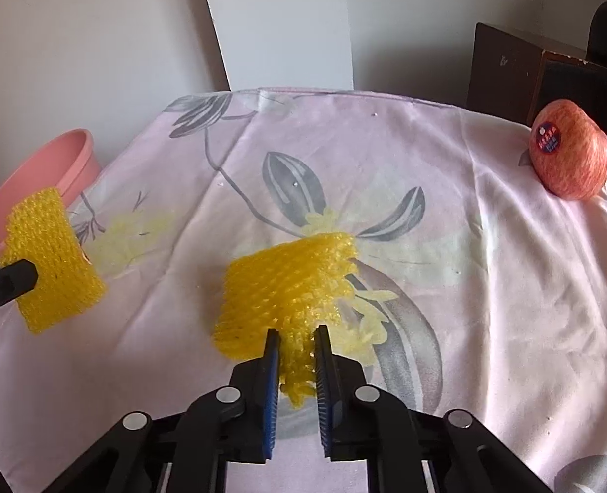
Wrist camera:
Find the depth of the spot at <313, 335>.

11 centimetres

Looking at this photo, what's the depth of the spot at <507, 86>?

45 centimetres

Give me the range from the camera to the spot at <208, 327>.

16 centimetres

